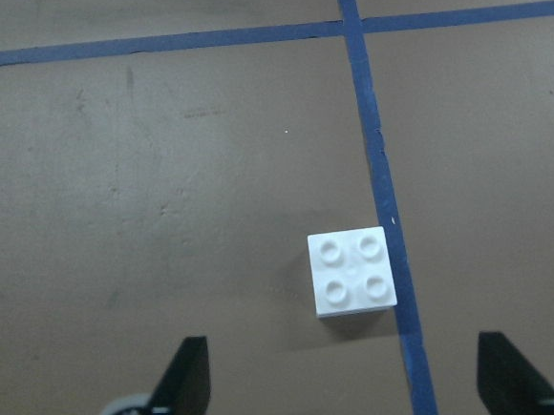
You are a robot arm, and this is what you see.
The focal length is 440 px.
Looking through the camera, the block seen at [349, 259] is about 7.0 in away.
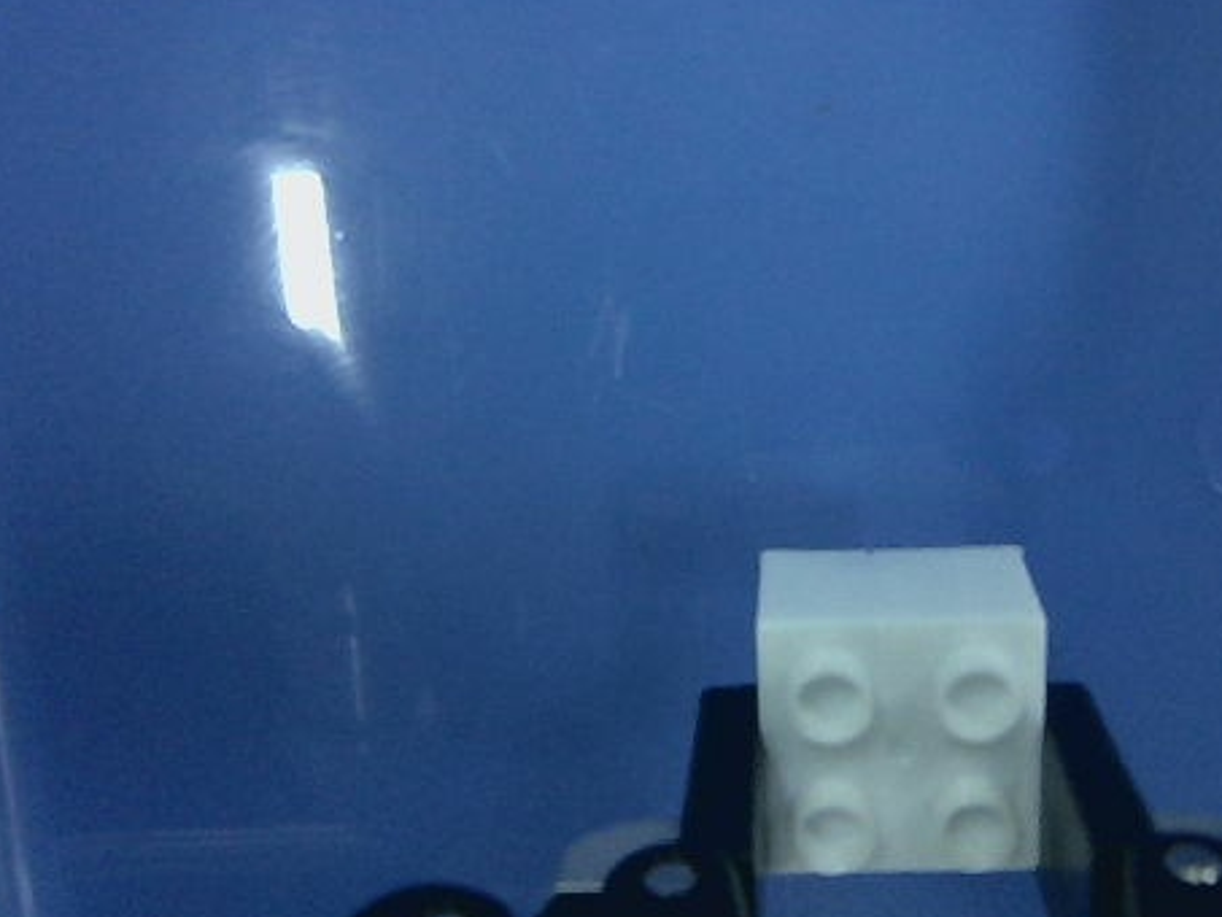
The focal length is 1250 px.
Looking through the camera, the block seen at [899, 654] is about 5.5 in away.
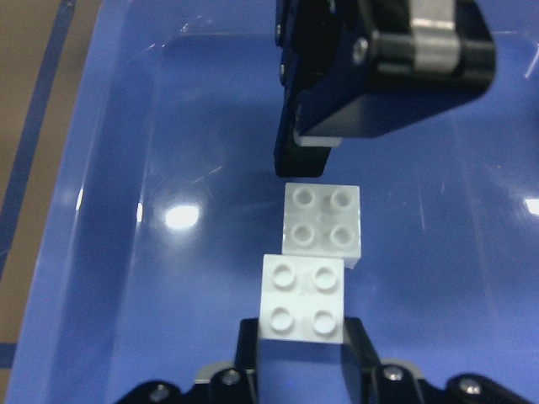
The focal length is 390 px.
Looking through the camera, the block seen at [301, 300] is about 5.9 in away.
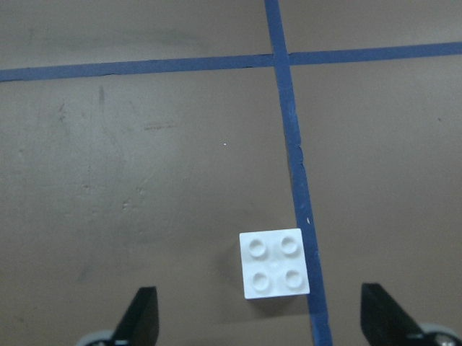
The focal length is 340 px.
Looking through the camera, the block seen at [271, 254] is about 6.6 in away.
